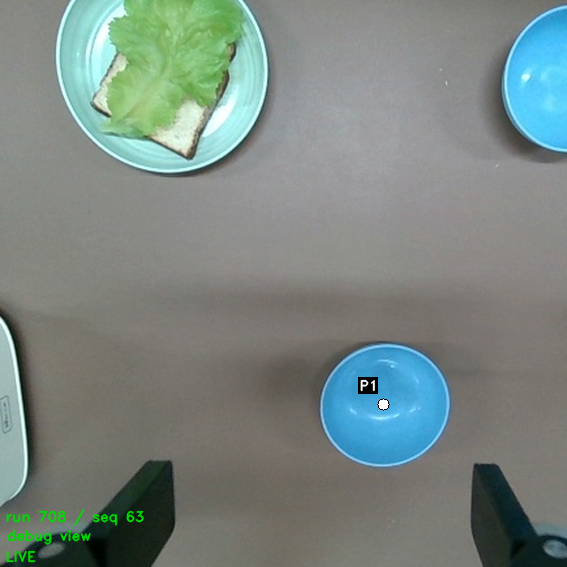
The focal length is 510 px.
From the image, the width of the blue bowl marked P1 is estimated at 135 mm.
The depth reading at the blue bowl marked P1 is 568 mm.
